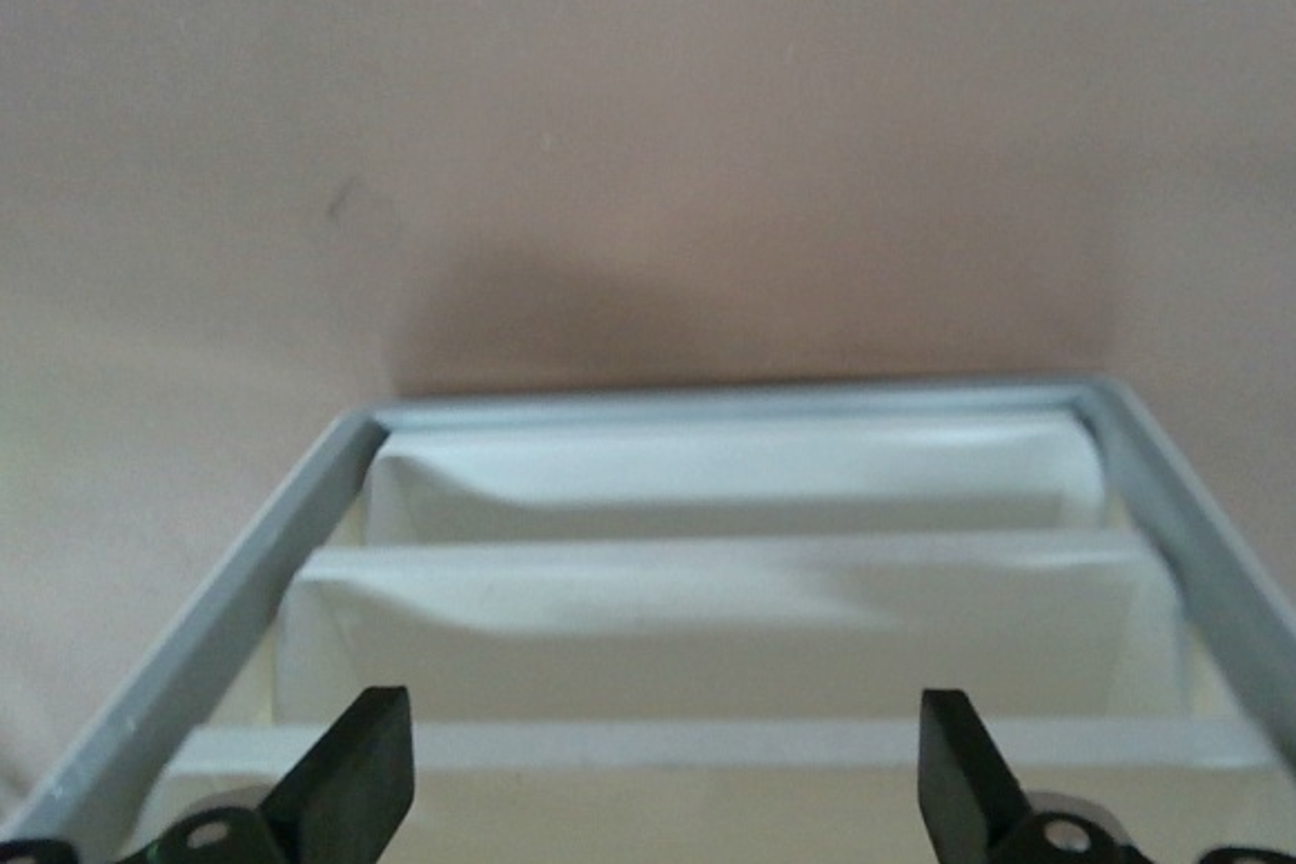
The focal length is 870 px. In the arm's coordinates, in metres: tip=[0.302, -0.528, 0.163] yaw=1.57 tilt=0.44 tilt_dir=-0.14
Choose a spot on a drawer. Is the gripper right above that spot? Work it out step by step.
Drawer: at (713, 749)
Going straight down, the gripper lands at: (717, 345)
Error right in the picture ≈ 0.008 m
Error up in the picture ≈ -0.018 m
Picture right, in the arm's axes = (cos(yaw), sin(yaw)) = (cos(1.57), sin(1.57)) = (0.001, 1.000)
Picture up, in the arm's axes = (-sin(yaw), cos(yaw)) = (-1.000, 0.001)
Move = error right · picture right + error up · picture up = 0.008 · (0.001, 1.000) + (-0.018) · (-1.000, 0.001) = (0.018, 0.008) m
Goal = tip + move = (0.302, -0.528) + (0.018, 0.008) = (0.320, -0.520) m
Distance to move = √(0.018² + 0.008²) = 0.01970 m
Lined up (within 0.02 m)? 0.01970 < 0.02, so yes
